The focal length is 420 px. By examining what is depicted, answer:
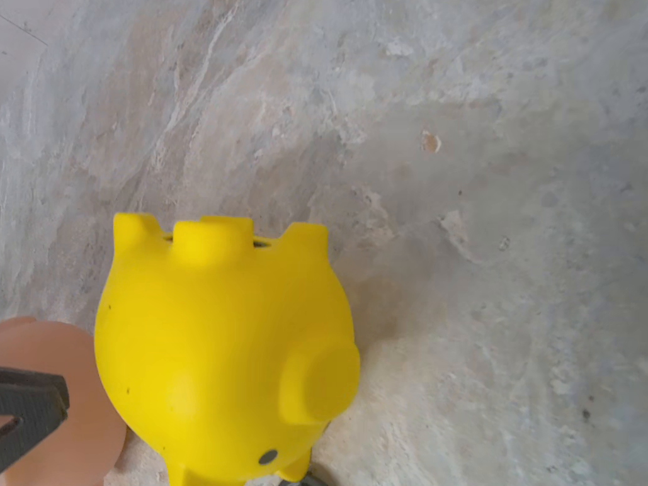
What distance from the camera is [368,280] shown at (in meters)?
0.210

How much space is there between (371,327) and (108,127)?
31.6cm

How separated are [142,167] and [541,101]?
272 mm

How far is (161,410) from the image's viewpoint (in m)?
0.129

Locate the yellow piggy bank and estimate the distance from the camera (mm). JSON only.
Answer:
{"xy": [225, 357], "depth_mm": 128}

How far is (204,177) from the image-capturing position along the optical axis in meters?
0.290

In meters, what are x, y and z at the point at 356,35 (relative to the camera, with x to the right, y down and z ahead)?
(0.014, -0.100, 0.246)

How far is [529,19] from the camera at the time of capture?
0.660 ft

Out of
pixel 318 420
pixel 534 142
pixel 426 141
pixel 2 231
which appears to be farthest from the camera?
pixel 2 231

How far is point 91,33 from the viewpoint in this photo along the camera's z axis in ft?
1.433

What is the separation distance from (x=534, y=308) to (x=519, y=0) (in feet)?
0.392

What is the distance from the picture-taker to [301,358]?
13.9 cm

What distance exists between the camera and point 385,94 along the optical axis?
0.228 meters

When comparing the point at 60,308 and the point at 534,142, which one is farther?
the point at 60,308

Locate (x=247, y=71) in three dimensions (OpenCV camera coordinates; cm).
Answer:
(-5.3, -10.3, 28.7)

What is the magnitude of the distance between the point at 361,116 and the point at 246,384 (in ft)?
0.494

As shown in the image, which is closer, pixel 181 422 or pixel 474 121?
pixel 181 422

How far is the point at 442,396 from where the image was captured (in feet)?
0.594
